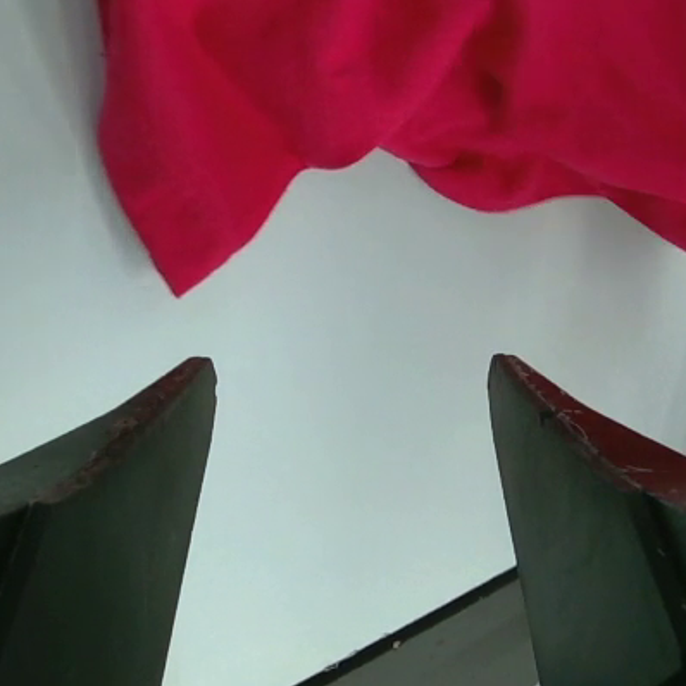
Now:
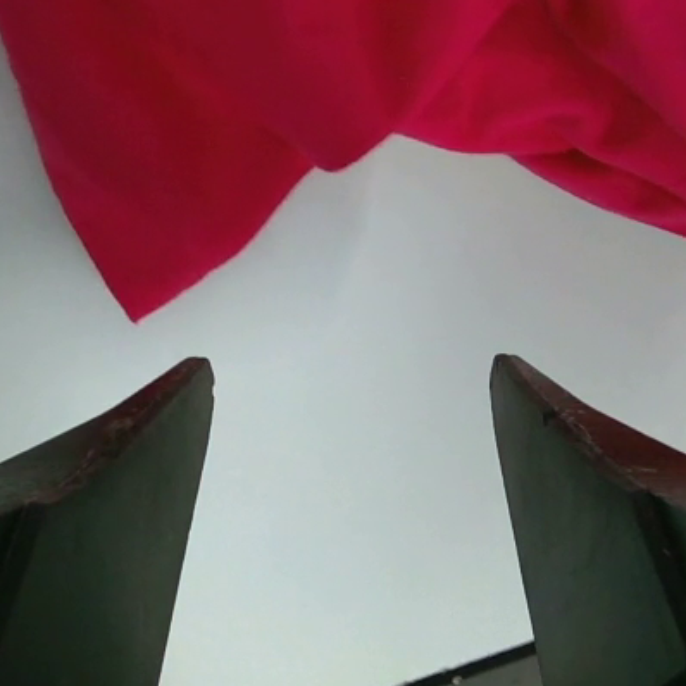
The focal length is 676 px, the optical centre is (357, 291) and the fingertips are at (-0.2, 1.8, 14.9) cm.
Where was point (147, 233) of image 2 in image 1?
[191, 221]
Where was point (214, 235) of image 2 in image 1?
[237, 222]
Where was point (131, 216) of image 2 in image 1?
[181, 207]
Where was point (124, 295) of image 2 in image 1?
[170, 274]
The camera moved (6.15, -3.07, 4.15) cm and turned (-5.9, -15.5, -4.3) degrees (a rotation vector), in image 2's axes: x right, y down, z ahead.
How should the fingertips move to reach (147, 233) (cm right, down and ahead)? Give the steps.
Match in image 1: (191, 221)
Lens distortion: small
Corrected for the turn = (191, 221) rotated by (5.9, 15.5, 4.3) degrees = (384, 147)
Disparity in x = 384 - 147 = 237 px
Pixels from centre = 384 - 357 = 27 px
Depth = (focal length * move right - pixels from centre * move ahead) / disparity = (676 * 6.15 - 27 * 4.15) / 237 = (4157.4 - 112.05) / 237 = 4045.35 / 237 = 17.1 cm
Right of the camera = (x - centre x) * depth / focal length = (147 - 357) * 17.1 / 676 = -5.3 cm
Down from the camera = (y - centre y) * depth / focal length = (233 - 291) * 17.1 / 676 = -1.5 cm
From the fingertips = (right, down, depth) - fingertips = (-5.3, -1.5, 17.1) - (-0.2, 1.8, 14.9) = (-5.1, -3.3, 2.2) cm
Between the fingers? no
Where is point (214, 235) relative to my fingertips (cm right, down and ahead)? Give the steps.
Match in image 1: (237, 222)
Lens distortion: small
Corrected for the turn = (237, 222) rotated by (5.9, 15.5, 4.3) degrees = (429, 149)
Disparity in x = 429 - 214 = 215 px
Pixels from centre = 429 - 357 = 72 px
Depth = (focal length * move right - pixels from centre * move ahead) / disparity = (676 * 6.15 - 72 * 4.15) / 215 = (4157.4 - 298.8) / 215 = 3858.6 / 215 = 17.9 cm
Right of the camera = (x - centre x) * depth / focal length = (214 - 357) * 17.9 / 676 = -3.8 cm
Down from the camera = (y - centre y) * depth / focal length = (235 - 291) * 17.9 / 676 = -1.5 cm
From the fingertips = (right, down, depth) - fingertips = (-3.8, -1.5, 17.9) - (-0.2, 1.8, 14.9) = (-3.6, -3.3, 3.0) cm
Between the fingers? no
